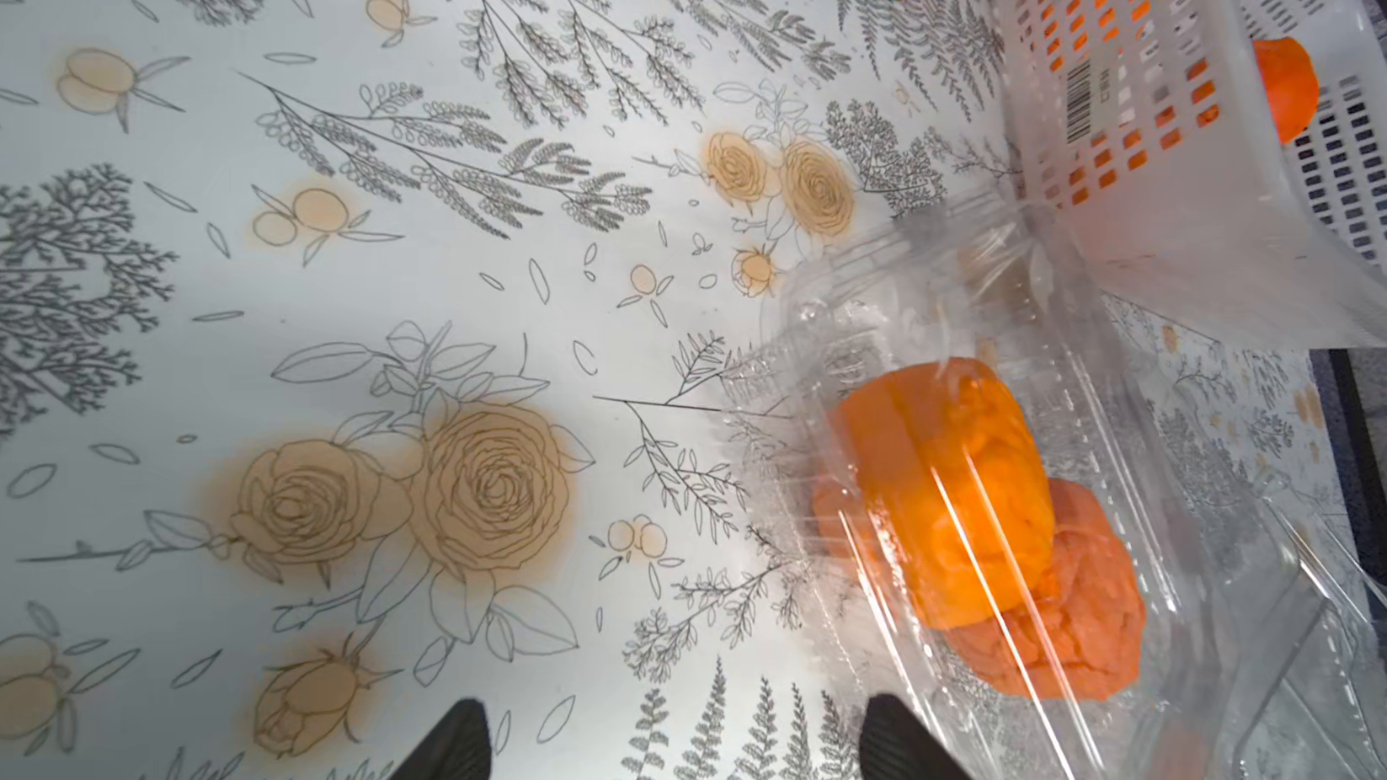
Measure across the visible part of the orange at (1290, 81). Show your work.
Actual size ≈ 6.1 cm
Opposite edges: (1278, 39), (1304, 130)
Size in pixels = sqrt((1304 - 1278)^2 + (130 - 39)^2) = 95 px
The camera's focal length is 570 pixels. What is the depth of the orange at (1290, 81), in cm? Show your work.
Distance = focal length * actual size / size in pixels = 570 * 6.1 / 95 = 36.6 cm
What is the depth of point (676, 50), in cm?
21.1
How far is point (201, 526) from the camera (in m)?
0.118
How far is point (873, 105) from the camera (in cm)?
26.7
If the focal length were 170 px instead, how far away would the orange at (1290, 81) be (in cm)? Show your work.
Distance = focal length * actual size / size in pixels = 170 * 6.1 / 95 = 10.9 cm
